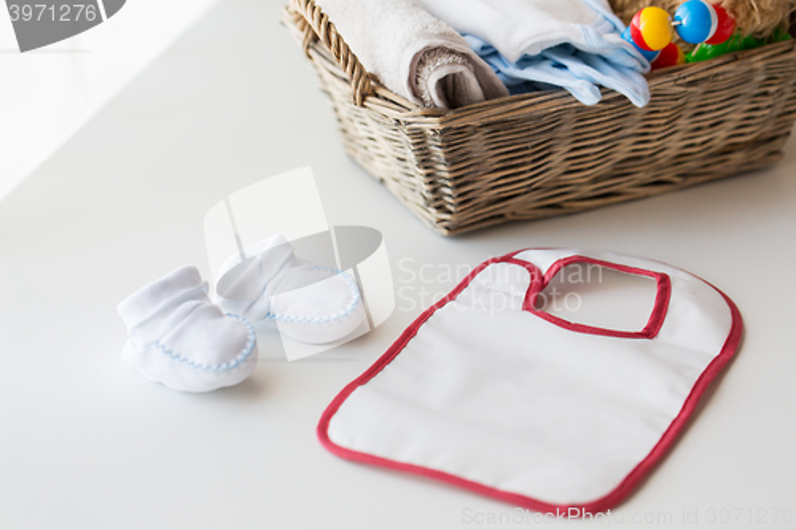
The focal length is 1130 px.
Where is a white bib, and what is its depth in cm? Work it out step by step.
Pixel: (535, 387)
Edge pixels: (319, 428), (736, 346)
Apparent span = sqrt((736 - 319)^2 + (428 - 346)^2) = 425 px
Actual span ≈ 21.2 cm
Distance from the camera = focal length * actual span / apparent span = 1130 * 21.2 / 425 = 56.4 cm
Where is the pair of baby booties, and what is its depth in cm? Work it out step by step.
Pixel: (233, 312)
Edge pixels: (124, 347), (354, 284)
Apparent span = sqrt((354 - 124)^2 + (347 - 284)^2) = 238 px
Actual span ≈ 12.4 cm
Distance from the camera = focal length * actual span / apparent span = 1130 * 12.4 / 238 = 58.9 cm
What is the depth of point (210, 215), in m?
0.733
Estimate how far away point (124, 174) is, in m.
0.789
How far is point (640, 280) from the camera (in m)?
0.642
